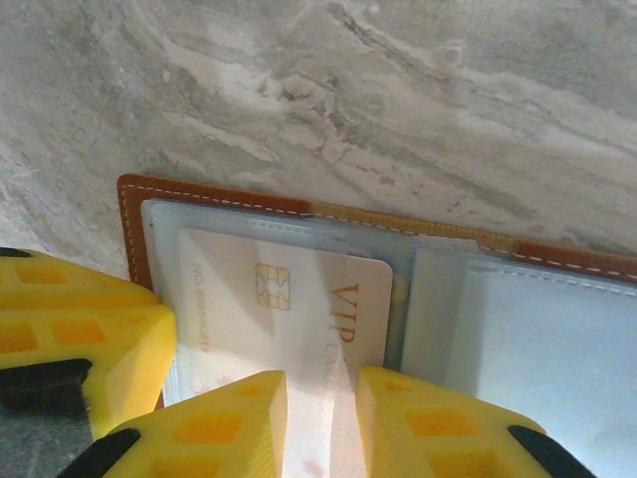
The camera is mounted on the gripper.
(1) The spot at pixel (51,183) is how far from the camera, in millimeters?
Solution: 127 millimeters.
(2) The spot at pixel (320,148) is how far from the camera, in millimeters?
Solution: 85 millimeters.
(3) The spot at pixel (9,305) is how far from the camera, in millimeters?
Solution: 82 millimeters.
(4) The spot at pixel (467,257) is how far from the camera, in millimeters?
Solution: 74 millimeters.
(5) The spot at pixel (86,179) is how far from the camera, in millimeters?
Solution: 120 millimeters.
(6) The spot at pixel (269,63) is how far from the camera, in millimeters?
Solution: 84 millimeters.
